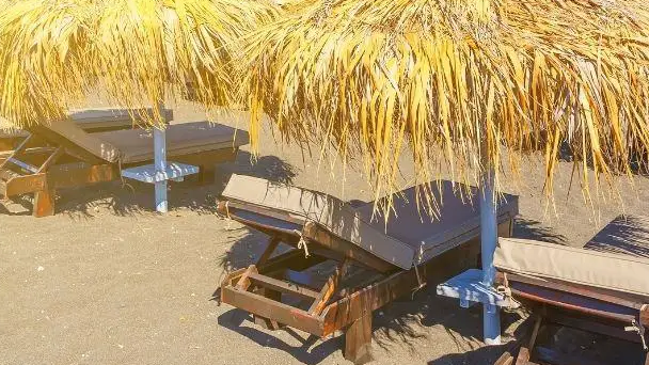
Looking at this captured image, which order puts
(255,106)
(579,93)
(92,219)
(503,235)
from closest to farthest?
(579,93)
(255,106)
(503,235)
(92,219)

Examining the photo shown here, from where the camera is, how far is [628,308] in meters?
2.69

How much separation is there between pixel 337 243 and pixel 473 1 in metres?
1.31

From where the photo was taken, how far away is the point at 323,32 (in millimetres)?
3485

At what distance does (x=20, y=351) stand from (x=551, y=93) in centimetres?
302

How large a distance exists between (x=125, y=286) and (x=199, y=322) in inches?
30.5

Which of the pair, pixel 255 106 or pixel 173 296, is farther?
pixel 173 296

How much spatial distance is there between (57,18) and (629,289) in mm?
4290

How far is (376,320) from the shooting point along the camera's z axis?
4326 millimetres

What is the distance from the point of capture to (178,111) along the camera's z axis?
11.2 meters

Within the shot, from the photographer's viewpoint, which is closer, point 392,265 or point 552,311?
point 552,311

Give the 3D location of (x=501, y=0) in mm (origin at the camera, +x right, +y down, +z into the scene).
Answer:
(807, -831, 3296)

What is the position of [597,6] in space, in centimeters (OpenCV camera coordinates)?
(124, -80, 327)

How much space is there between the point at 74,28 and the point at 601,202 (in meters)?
4.74

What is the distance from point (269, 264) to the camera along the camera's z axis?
13.6 ft

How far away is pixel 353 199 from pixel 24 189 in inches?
113

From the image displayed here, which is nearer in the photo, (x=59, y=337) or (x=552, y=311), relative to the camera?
(x=552, y=311)

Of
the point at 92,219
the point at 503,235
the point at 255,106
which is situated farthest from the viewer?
the point at 92,219

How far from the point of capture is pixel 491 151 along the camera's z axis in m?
3.15

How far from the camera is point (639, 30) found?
3159mm

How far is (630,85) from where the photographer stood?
3004 mm

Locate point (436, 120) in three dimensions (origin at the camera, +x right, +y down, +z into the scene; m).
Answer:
(0.48, -0.27, 3.17)

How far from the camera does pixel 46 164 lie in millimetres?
6216
